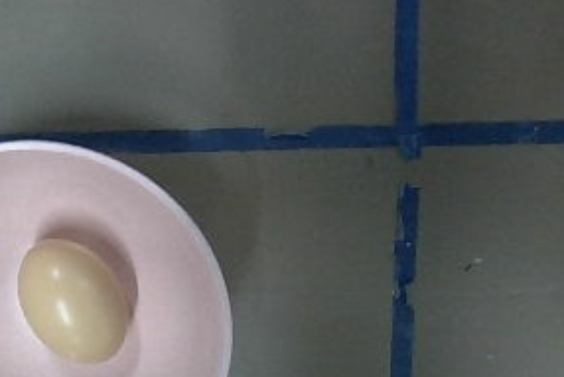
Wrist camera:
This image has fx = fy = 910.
Looking at the egg near <73, 306>, how wide is it? A rough figure will do. Say it as you would aloud. Six centimetres.
